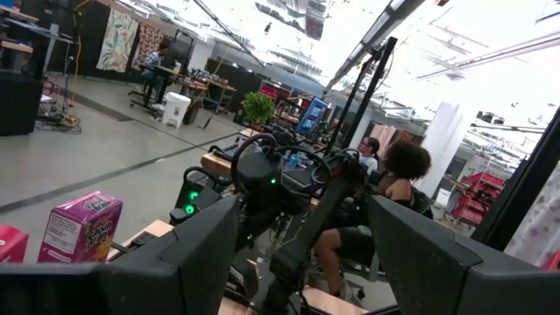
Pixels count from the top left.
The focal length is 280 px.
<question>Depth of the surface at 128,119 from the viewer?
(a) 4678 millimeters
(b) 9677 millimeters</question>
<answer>a</answer>
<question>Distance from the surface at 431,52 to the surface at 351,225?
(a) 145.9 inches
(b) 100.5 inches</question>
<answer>a</answer>
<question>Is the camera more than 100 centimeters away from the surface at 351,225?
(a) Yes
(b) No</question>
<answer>a</answer>
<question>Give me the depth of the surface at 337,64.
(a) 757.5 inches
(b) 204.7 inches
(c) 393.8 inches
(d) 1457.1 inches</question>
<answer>b</answer>
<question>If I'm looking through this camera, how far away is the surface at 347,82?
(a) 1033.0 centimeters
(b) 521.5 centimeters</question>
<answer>b</answer>
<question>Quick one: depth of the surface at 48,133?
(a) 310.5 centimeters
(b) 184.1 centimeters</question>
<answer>a</answer>
